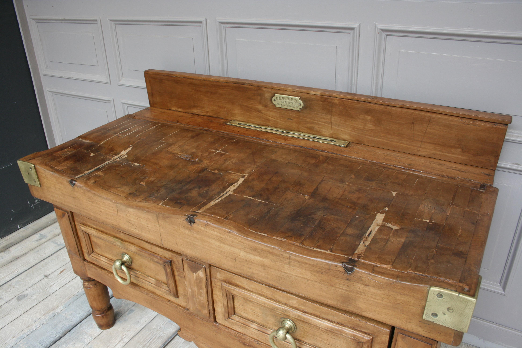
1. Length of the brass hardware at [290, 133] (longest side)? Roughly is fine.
0.4 metres
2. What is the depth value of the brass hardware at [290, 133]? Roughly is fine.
1.7 metres
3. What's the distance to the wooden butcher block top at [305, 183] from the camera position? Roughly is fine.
1.4 metres
